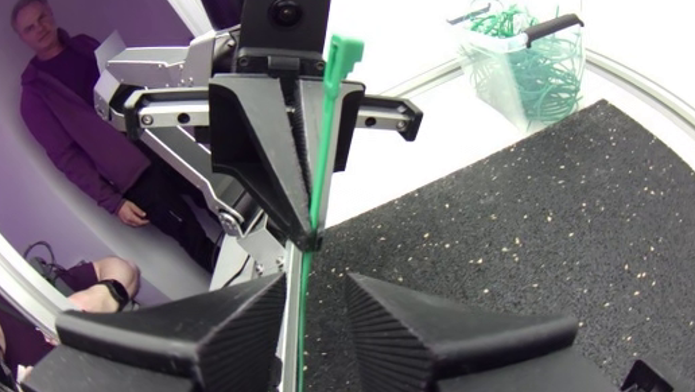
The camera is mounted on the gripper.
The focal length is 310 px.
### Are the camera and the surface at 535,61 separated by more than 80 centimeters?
no

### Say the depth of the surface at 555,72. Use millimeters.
351 millimeters

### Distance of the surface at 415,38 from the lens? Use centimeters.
67.9 centimeters

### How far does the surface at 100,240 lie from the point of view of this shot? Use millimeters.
987 millimeters

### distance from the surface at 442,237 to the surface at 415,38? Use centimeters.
54.2 centimeters

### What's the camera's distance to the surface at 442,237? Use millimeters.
371 millimeters

